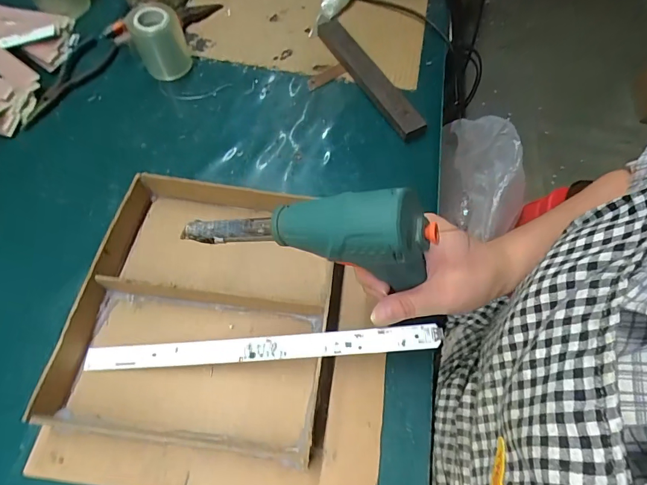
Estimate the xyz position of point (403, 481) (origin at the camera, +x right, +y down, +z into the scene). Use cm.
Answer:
(6.0, 17.9, 29.0)

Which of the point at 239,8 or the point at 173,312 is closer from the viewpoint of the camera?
the point at 173,312

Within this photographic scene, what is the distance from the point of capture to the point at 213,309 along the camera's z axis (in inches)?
13.76

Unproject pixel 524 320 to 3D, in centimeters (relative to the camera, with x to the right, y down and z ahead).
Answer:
(12.4, 4.8, 23.9)

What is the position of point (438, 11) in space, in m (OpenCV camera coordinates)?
(0.180, -0.361, 0.609)

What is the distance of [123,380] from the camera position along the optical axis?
31.7 centimetres

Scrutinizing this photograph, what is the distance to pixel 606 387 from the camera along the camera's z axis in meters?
0.16

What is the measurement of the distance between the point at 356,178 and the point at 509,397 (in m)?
0.28

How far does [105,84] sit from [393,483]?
0.54m

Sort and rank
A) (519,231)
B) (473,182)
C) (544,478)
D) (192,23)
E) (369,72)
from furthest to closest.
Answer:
(473,182)
(192,23)
(369,72)
(519,231)
(544,478)

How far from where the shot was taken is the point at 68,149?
436mm

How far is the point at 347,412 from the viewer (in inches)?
12.16

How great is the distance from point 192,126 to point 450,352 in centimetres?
38.2

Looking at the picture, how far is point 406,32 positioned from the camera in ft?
1.96

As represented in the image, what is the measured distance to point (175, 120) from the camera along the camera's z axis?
0.47 m

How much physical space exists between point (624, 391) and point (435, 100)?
15.49 inches

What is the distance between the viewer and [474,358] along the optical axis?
35.4cm

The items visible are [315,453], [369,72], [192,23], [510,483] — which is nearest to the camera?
[510,483]

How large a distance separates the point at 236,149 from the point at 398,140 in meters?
0.18

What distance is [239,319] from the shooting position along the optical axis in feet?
1.13

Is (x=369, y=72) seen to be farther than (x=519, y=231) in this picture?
Yes

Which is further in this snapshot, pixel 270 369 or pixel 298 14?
pixel 298 14

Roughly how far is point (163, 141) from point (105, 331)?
0.22m
